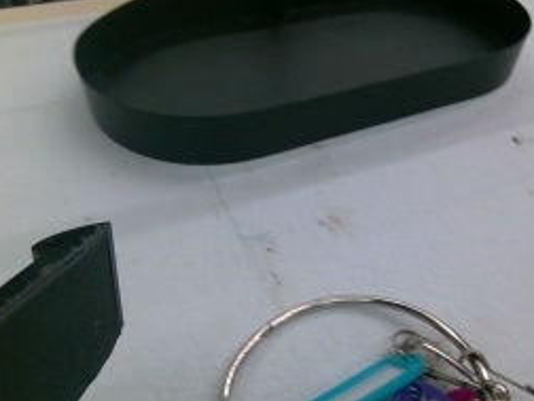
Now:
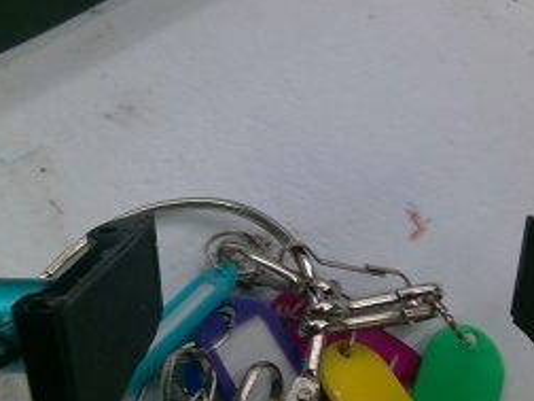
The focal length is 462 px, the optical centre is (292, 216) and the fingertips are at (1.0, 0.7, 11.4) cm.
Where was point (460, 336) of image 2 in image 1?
out of view
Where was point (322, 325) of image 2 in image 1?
out of view
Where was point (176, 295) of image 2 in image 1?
[364, 370]
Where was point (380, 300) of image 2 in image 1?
out of view
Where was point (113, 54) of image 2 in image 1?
[328, 179]
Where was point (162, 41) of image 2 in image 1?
[364, 177]
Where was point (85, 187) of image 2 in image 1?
[299, 270]
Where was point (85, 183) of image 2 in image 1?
[299, 267]
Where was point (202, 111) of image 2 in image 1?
[392, 235]
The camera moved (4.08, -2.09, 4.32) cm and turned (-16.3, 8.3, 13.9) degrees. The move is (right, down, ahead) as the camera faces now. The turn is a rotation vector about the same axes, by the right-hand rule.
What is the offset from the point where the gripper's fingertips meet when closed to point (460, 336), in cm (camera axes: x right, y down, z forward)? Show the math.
Match in image 1: out of view, so can't triangulate
Estimated depth ≈ 12.1 cm
Right of the camera = (x - centre x) · depth / focal length = (460 - 292) · 12.1 / 462 = 4.4 cm
Down from the camera = (y - centre y) · depth / focal length = (336 - 216) · 12.1 / 462 = 3.1 cm
Offset = (right, down, depth) - fingertips = (4.4, 3.1, 12.1) - (1.0, 0.7, 11.4) = (3.4, 2.4, 0.7) cm
Between the fingers? no
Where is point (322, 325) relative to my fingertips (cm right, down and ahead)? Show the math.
Match in image 1: out of view, so can't triangulate
Estimated depth ≈ 11.1 cm
Right of the camera = (x - centre x) · depth / focal length = (322 - 292) · 11.1 / 462 = 0.7 cm
Down from the camera = (y - centre y) · depth / focal length = (325 - 216) · 11.1 / 462 = 2.6 cm
Offset = (right, down, depth) - fingertips = (0.7, 2.6, 11.1) - (1.0, 0.7, 11.4) = (-0.3, 1.9, -0.3) cm
Between the fingers? maybe
